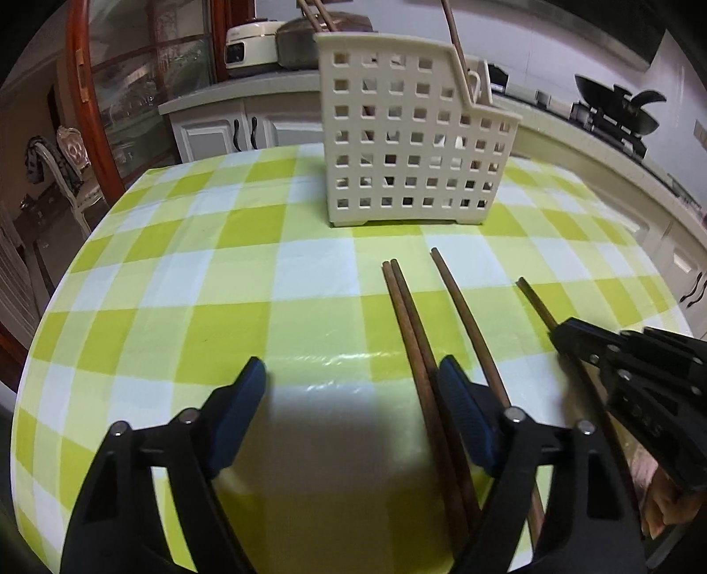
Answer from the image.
How far away from the viewer does the kitchen counter @ (x=248, y=92) sit?
Options: 2629 millimetres | 1515 millimetres | 503 millimetres | 873 millimetres
503 millimetres
Could you figure out which of the green-checked table @ (x=154, y=287) and pixel (x=504, y=215) is farther away?
Options: the green-checked table @ (x=154, y=287) | pixel (x=504, y=215)
pixel (x=504, y=215)
Say which is more distant from the camera: pixel (x=543, y=361) or pixel (x=569, y=310).
Options: pixel (x=543, y=361) | pixel (x=569, y=310)
pixel (x=569, y=310)
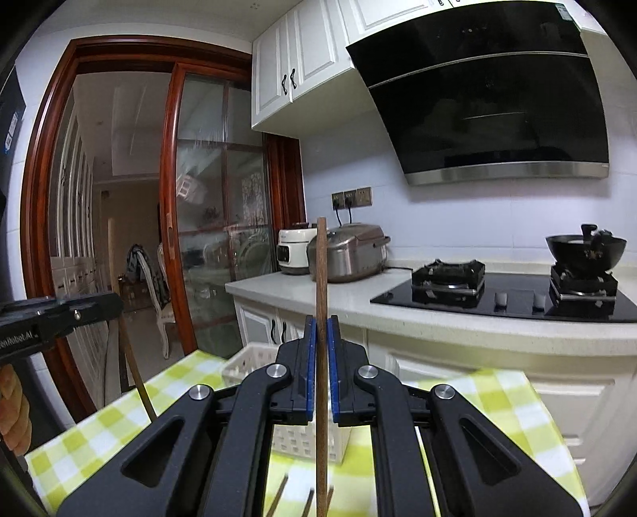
How far away from the viewer does the upright chopstick @ (x=321, y=271) sit?
Options: 146 millimetres | 540 millimetres | 281 millimetres
146 millimetres
Could you figure out which of the white basket @ (x=255, y=358) and pixel (x=393, y=269) is farther away?
Options: the white basket @ (x=255, y=358) | pixel (x=393, y=269)
pixel (x=393, y=269)
Say which is more distant from the camera: pixel (x=264, y=428) or pixel (x=215, y=303).
Options: pixel (x=264, y=428) | pixel (x=215, y=303)
pixel (x=215, y=303)
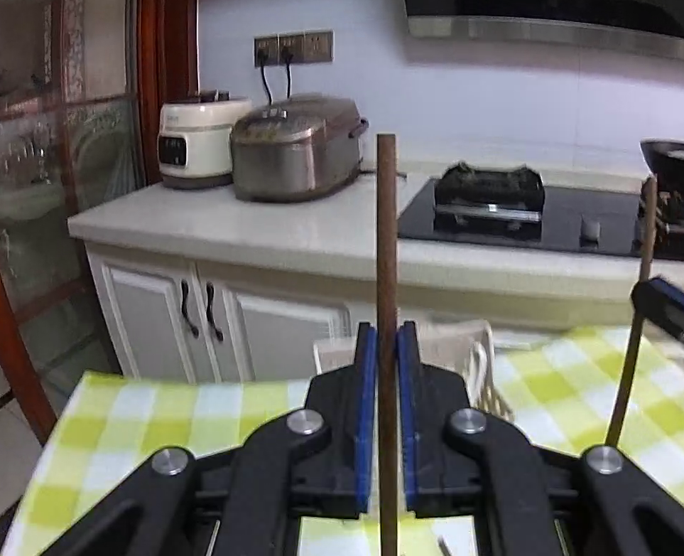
How far away from the viewer does the pale countertop @ (x=248, y=224) sit?
Options: 1190 millimetres | 823 millimetres | 2488 millimetres | 1721 millimetres
823 millimetres
Could you figure out which of pixel (x=488, y=314) and the checked tablecloth @ (x=141, y=423) is farther away?
Options: pixel (x=488, y=314) | the checked tablecloth @ (x=141, y=423)
pixel (x=488, y=314)
Say which is more distant from the camera: pixel (x=659, y=246) or pixel (x=177, y=441).
Options: pixel (x=659, y=246) | pixel (x=177, y=441)
pixel (x=659, y=246)
